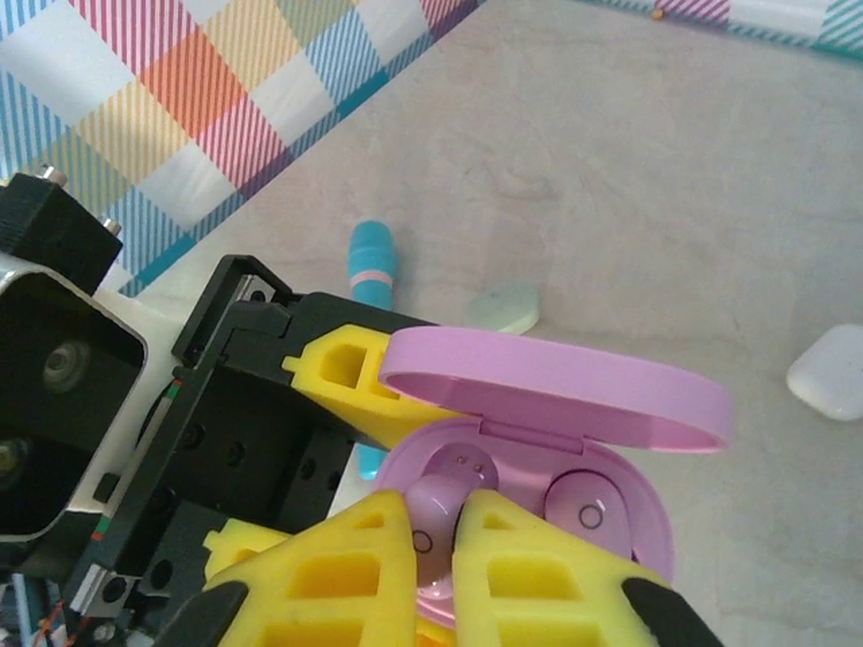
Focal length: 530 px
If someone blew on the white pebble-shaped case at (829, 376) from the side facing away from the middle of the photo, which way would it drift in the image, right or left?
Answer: Left
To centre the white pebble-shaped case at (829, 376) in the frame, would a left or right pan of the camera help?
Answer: Right
